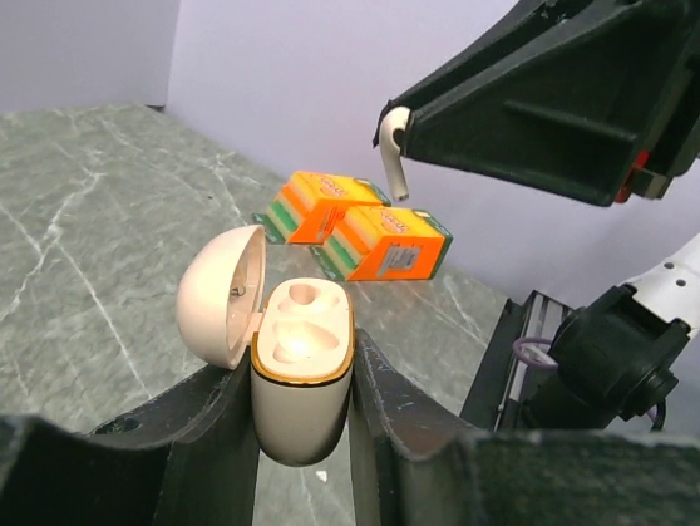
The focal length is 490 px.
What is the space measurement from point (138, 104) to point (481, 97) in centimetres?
82.6

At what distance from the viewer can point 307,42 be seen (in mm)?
737

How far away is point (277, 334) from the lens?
0.114 m

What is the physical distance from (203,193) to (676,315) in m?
0.537

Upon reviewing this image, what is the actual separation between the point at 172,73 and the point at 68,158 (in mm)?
326

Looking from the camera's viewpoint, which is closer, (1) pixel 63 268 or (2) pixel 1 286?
(2) pixel 1 286

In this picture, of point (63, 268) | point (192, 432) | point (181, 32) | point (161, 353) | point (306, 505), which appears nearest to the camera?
point (192, 432)

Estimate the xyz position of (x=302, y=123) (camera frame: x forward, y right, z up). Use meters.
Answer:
(0.787, -0.076, 0.221)

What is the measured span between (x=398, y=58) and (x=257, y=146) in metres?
0.281

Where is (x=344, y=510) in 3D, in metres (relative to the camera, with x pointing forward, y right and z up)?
(0.334, -0.004, -0.172)

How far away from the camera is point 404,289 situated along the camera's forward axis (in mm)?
614

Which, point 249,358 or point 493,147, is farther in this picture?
point 493,147

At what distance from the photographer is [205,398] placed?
0.287ft

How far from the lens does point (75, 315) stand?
1.305ft

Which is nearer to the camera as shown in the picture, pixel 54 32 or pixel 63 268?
pixel 63 268

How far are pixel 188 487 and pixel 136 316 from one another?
398 millimetres

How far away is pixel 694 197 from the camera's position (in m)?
0.608

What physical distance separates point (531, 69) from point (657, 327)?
31.3cm

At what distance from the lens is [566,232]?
68.4cm

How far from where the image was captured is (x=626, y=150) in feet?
0.567

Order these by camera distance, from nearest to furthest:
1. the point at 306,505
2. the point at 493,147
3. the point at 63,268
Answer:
the point at 493,147, the point at 306,505, the point at 63,268

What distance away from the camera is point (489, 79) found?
0.158m

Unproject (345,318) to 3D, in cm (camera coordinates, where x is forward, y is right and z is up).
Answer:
(12.2, -0.1, -1.4)
